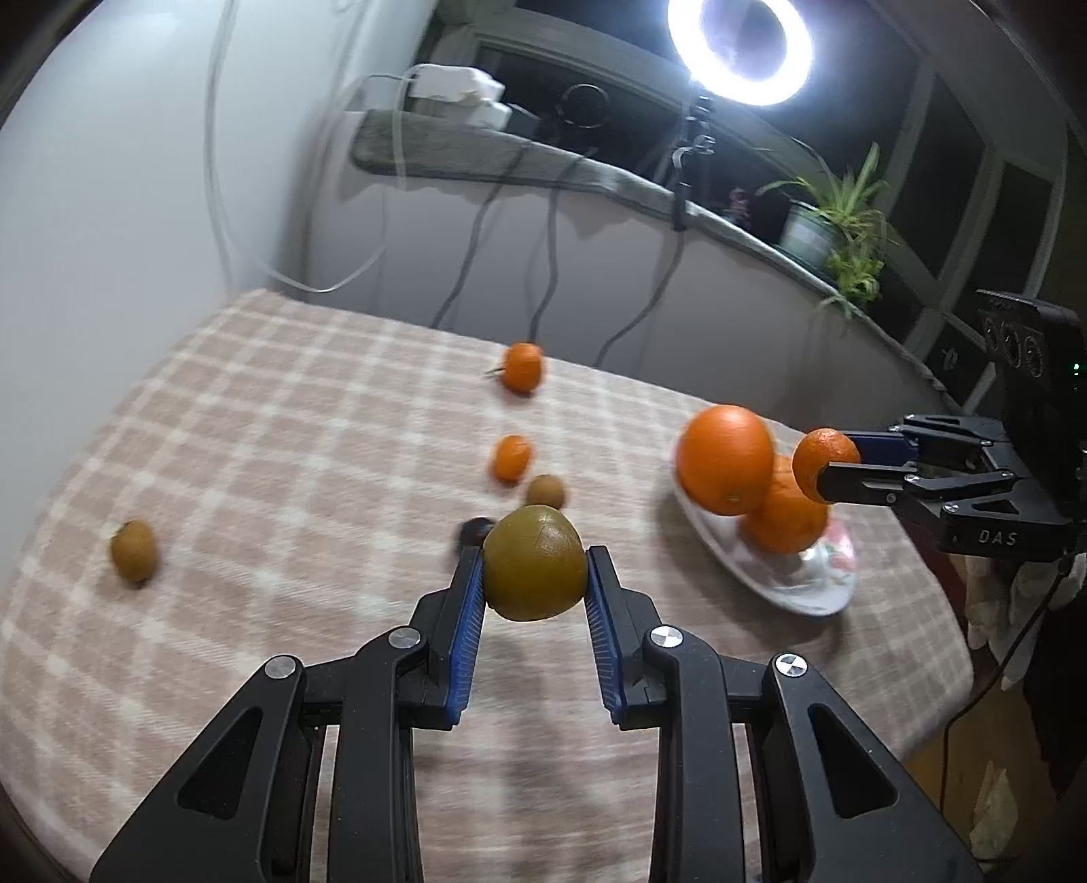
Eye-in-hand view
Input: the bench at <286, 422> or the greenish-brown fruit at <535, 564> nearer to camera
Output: The greenish-brown fruit sits closer.
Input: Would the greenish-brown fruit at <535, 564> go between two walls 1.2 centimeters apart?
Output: No
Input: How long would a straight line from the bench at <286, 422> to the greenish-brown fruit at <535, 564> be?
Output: Looks like 19.8 centimeters.
